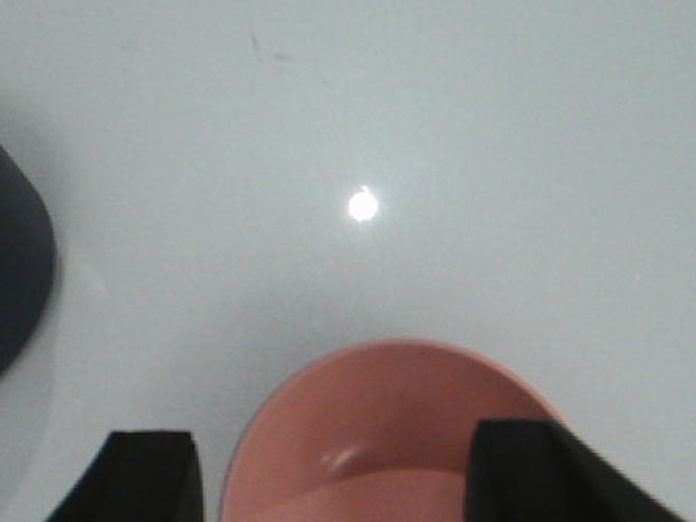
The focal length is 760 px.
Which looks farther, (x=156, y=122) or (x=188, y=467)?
(x=156, y=122)

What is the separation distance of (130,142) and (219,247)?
0.087 m

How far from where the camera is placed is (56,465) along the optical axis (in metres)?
0.338

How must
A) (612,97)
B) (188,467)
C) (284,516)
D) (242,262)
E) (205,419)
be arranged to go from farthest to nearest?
1. (612,97)
2. (242,262)
3. (205,419)
4. (284,516)
5. (188,467)

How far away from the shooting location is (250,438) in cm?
28.3

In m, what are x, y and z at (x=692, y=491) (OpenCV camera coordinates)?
(0.142, 0.096, 0.322)

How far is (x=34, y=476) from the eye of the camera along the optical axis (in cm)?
33.6

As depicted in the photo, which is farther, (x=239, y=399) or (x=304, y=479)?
(x=239, y=399)

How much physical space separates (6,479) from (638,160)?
1.122ft

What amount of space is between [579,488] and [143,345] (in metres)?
0.298

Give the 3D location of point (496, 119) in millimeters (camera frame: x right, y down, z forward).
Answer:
(80, -76, 414)

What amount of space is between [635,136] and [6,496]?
353 mm

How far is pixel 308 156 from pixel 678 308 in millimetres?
197

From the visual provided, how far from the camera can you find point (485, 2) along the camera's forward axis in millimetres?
451

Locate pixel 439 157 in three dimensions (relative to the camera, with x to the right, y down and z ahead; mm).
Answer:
(48, -54, 405)

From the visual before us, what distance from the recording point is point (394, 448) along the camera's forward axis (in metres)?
0.324

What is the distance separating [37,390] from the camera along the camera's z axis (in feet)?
1.164

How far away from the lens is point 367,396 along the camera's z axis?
1.034 ft

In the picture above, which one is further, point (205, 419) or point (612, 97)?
point (612, 97)

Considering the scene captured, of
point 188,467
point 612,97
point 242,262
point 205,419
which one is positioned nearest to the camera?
point 188,467

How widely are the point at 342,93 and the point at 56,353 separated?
207 mm

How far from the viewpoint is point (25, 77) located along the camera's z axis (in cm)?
44.4

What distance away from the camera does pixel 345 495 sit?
0.319 m
